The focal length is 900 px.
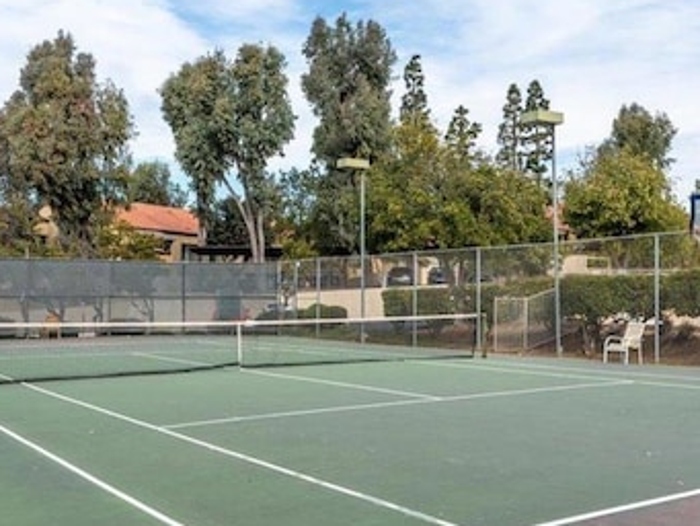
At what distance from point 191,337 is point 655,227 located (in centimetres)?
1746

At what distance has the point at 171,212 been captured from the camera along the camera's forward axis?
212 ft

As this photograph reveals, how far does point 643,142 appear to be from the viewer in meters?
56.3

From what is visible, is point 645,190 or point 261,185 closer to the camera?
point 645,190

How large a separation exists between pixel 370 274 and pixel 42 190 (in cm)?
1817

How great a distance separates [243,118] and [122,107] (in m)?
5.90

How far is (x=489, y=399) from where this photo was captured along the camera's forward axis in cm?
1185

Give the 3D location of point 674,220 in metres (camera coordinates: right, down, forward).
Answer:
(12.39, -1.61, 34.07)

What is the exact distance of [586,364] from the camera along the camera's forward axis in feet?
58.7

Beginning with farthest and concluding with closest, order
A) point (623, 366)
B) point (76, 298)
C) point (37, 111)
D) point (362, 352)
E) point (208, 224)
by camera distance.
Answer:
1. point (208, 224)
2. point (37, 111)
3. point (76, 298)
4. point (362, 352)
5. point (623, 366)

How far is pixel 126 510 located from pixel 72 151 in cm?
3427

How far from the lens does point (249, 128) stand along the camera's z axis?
37888mm

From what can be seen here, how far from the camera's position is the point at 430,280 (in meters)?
25.3

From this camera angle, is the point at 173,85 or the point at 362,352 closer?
the point at 362,352

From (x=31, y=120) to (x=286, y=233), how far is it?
13.8m

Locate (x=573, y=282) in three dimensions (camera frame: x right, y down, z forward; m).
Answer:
(5.12, 0.45, 20.48)

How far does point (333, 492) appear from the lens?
638cm

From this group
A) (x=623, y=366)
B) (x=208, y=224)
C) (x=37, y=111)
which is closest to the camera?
(x=623, y=366)

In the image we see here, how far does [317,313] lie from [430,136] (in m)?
11.2

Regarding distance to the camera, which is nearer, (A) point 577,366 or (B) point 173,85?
(A) point 577,366

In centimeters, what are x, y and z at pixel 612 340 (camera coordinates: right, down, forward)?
(564, 165, 1916)

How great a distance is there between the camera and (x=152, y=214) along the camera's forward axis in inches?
2386

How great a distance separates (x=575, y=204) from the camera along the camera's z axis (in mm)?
34277
